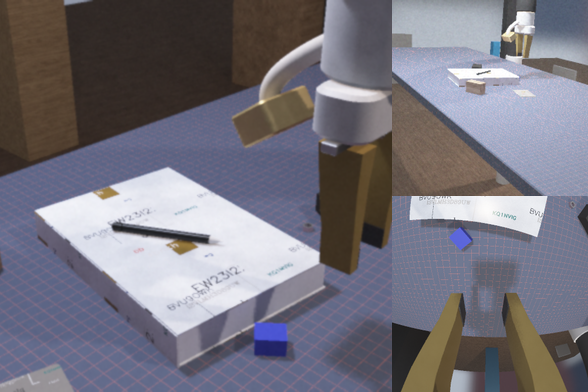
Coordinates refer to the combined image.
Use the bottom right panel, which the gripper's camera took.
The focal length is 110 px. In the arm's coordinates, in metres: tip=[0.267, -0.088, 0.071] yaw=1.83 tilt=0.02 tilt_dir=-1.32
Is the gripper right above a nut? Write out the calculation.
Nut: pixel (573, 204)
Where the gripper would land: (485, 264)
Gap right in the picture ≈ 0.135 m
Gap up in the picture ≈ 0.114 m
Picture right, in the arm's axes = (cos(yaw), sin(yaw)) = (cos(1.83), sin(1.83)) = (-0.256, 0.967)
Picture up, in the arm's axes = (-sin(yaw), cos(yaw)) = (-0.967, -0.256)
Move = gap right × picture right + gap up × picture up = 0.135 × (-0.256, 0.967) + 0.114 × (-0.967, -0.256) = (-0.145, 0.101) m
Target = tip + move = (0.267, -0.088) + (-0.145, 0.101) = (0.122, 0.013) m
Length of the move = √((-0.145)² + 0.101²) = 0.177 m
Lined up (within 0.02 m)? 0.177 ≥ 0.02, so no
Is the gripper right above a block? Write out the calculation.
Block: pixel (460, 238)
Where the gripper would land: (485, 264)
Gap right in the picture ≈ -0.029 m
Gap up in the picture ≈ 0.042 m
Picture right, in the arm's axes = (cos(yaw), sin(yaw)) = (cos(1.83), sin(1.83)) = (-0.256, 0.967)
Picture up, in the arm's axes = (-sin(yaw), cos(yaw)) = (-0.967, -0.256)
Move = gap right × picture right + gap up × picture up = -0.029 × (-0.256, 0.967) + 0.042 × (-0.967, -0.256) = (-0.033, -0.039) m
Target = tip + move = (0.267, -0.088) + (-0.033, -0.039) = (0.234, -0.127) m
Length of the move = √((-0.033)² + (-0.039)²) = 0.051 m
Lined up (within 0.02 m)? 0.051 ≥ 0.02, so no
